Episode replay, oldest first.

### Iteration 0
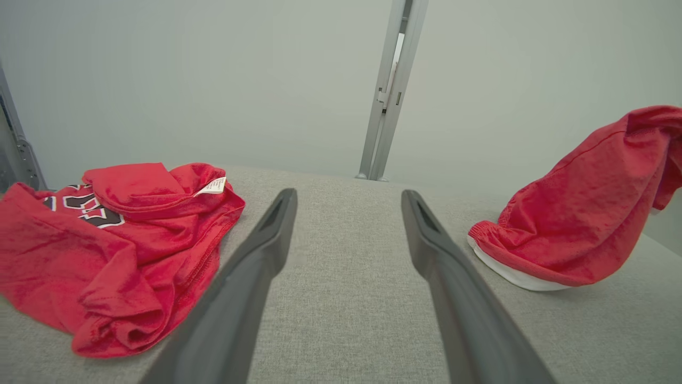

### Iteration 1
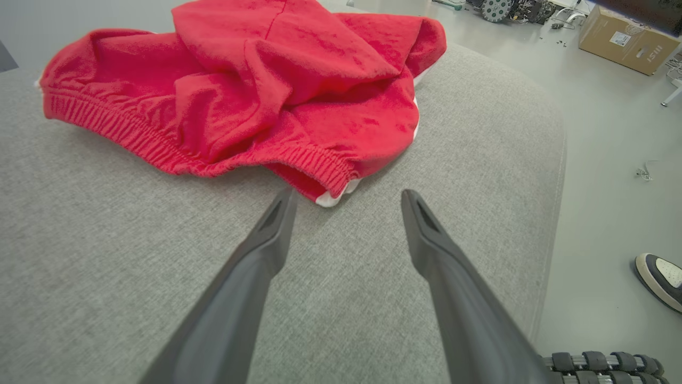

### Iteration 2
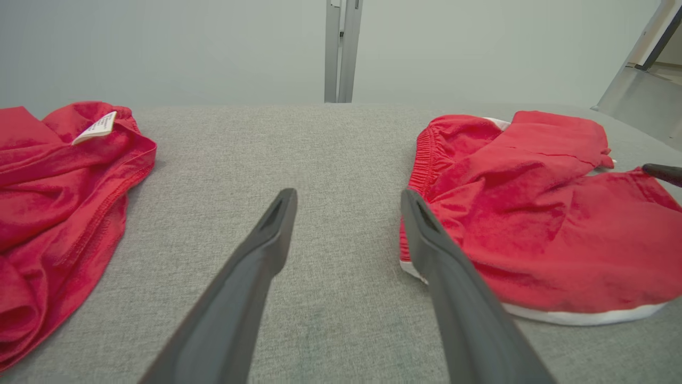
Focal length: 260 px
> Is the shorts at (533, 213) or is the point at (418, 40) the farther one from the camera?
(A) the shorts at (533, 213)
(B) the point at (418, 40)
B
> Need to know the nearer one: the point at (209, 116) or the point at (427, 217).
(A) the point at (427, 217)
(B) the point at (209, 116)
A
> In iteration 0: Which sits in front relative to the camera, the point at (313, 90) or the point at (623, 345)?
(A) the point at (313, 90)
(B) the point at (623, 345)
B
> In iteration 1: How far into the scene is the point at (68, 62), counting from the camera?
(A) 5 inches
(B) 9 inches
A
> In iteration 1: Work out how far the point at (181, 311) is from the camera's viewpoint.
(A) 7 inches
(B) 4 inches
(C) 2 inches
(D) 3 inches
B
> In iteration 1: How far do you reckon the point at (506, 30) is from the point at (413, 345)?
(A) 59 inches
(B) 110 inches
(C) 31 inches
B
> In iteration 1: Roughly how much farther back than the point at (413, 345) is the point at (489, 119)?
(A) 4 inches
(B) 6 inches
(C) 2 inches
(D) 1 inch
B
